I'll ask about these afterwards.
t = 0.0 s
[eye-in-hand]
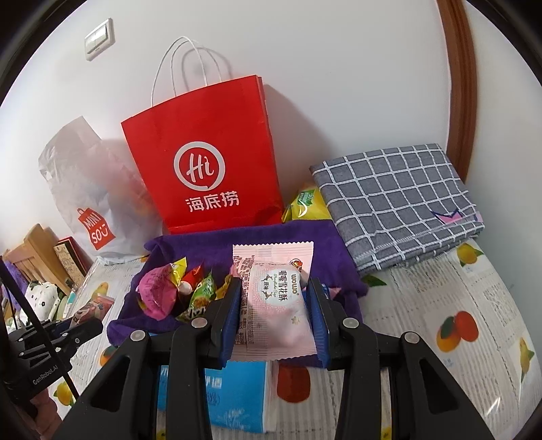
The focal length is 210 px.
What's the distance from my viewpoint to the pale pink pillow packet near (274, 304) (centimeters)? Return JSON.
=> {"estimate_cm": 10}
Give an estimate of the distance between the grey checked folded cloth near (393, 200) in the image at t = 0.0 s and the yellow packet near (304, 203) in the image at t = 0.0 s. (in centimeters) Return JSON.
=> {"estimate_cm": 16}
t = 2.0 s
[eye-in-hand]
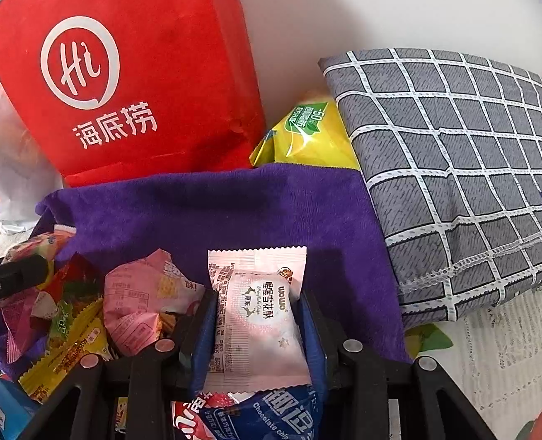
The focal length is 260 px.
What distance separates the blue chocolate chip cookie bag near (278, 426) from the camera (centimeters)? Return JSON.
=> {"estimate_cm": 7}
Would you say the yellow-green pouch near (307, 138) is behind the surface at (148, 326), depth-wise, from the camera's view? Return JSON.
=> {"estimate": true}
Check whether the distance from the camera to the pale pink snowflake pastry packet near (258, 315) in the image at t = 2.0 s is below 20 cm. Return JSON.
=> {"estimate": true}
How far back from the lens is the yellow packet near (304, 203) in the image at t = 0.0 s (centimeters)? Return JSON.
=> {"estimate_cm": 36}
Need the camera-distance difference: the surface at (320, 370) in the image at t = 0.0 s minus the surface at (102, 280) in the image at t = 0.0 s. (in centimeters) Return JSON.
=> {"estimate_cm": -15}
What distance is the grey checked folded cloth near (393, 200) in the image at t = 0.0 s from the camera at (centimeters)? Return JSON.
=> {"estimate_cm": 33}
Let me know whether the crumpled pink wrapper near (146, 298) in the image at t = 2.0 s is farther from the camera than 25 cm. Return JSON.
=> {"estimate": false}
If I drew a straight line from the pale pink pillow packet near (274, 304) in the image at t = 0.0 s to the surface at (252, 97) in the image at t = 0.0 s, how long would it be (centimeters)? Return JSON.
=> {"estimate_cm": 26}
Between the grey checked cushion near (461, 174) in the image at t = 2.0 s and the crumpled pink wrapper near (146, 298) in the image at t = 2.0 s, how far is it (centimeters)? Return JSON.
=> {"estimate_cm": 22}
